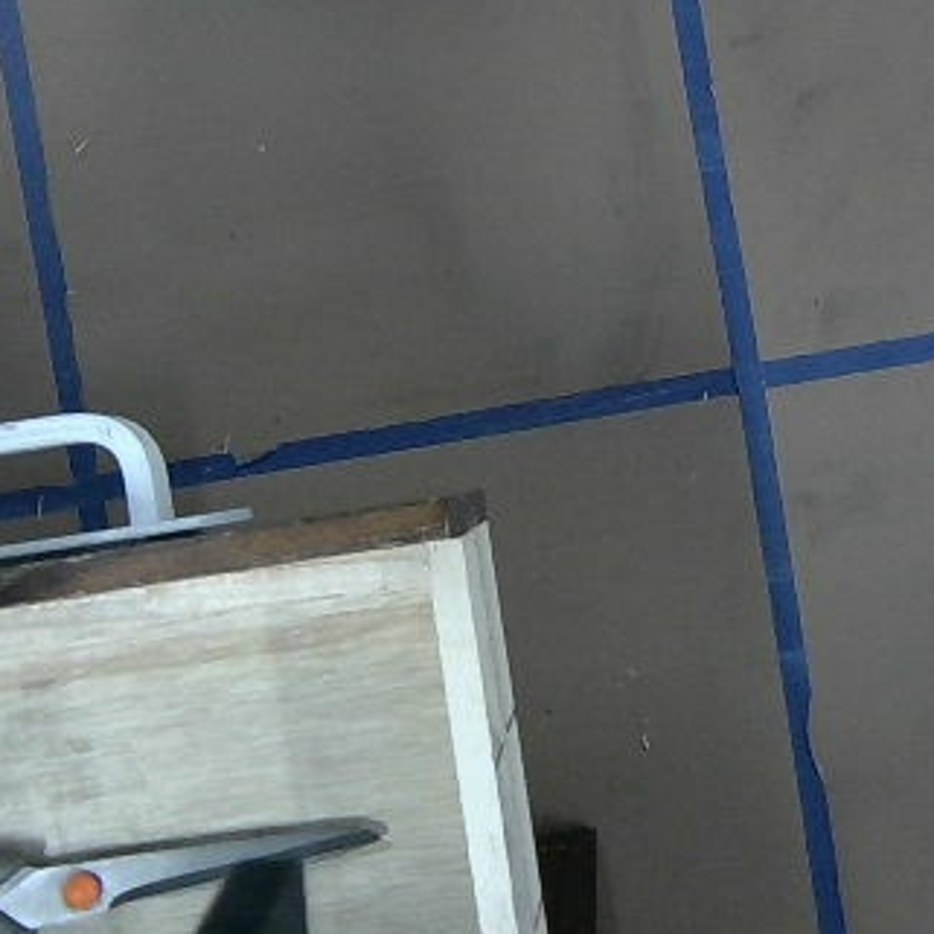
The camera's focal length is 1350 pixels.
I need the offset from my fingertips to the blade at (42, 894) along my own left/right, up/down and forward/back axes. [inches] left: 6.6 inches, down: 4.0 inches, forward: 7.7 inches
